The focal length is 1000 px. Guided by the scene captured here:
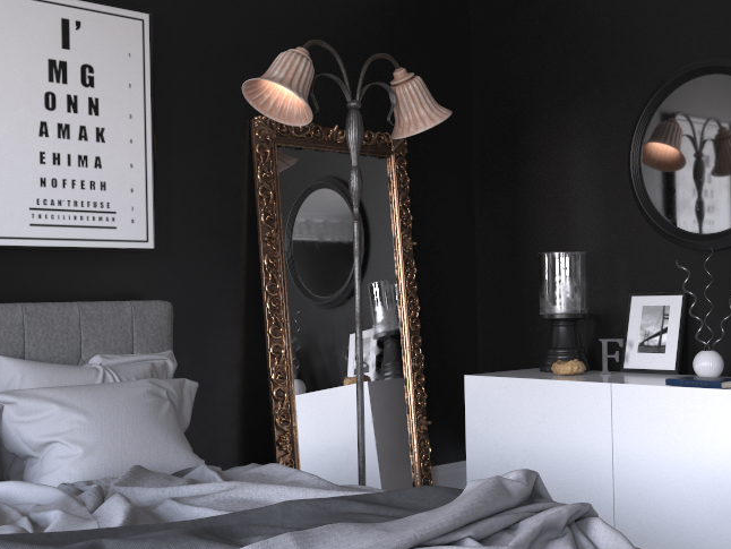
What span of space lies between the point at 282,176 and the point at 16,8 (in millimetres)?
1415

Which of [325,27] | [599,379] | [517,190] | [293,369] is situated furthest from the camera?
[517,190]

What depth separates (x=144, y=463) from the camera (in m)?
3.66

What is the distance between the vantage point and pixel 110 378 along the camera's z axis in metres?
4.08

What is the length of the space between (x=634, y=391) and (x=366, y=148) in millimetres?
1970

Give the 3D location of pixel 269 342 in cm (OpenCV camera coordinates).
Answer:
(-45, 33, 486)

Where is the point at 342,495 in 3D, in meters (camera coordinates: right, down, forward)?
(-0.07, 0.65, 2.94)

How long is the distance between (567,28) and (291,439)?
264 centimetres

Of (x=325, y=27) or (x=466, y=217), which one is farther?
(x=466, y=217)

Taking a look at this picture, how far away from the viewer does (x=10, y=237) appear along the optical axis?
418 cm

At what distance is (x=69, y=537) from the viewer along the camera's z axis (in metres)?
2.26

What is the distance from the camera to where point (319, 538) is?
2.36 m

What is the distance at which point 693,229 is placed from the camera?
4.78 meters

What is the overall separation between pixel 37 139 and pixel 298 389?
1652 millimetres

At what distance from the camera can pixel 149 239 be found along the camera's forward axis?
4.56m

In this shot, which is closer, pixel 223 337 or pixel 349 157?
pixel 223 337

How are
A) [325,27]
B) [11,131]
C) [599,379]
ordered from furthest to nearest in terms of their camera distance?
[325,27] > [599,379] > [11,131]

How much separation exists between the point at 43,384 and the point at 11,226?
0.70m

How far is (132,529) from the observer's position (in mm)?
2399

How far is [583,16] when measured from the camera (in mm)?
5341

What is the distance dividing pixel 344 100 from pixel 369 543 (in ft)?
11.1

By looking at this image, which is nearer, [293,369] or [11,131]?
[11,131]

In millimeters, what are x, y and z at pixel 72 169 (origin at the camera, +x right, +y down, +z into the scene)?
(-1226, -442, 4352)
